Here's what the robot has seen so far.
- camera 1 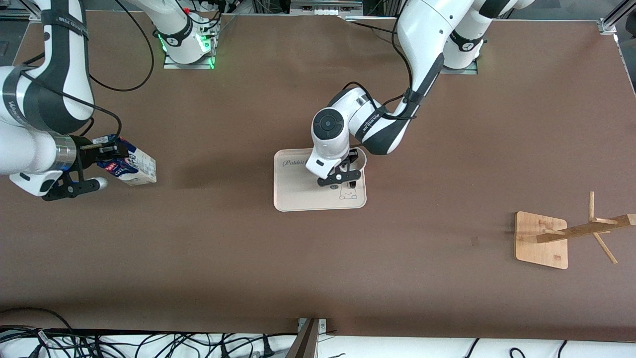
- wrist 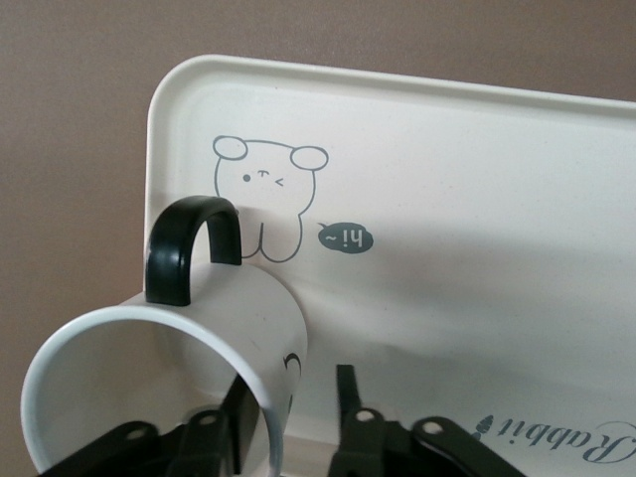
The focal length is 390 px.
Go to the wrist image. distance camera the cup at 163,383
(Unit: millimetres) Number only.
203
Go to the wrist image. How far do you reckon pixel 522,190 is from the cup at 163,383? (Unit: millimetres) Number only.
208
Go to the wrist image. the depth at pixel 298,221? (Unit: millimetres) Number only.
200
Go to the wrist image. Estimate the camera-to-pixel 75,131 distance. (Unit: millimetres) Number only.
204
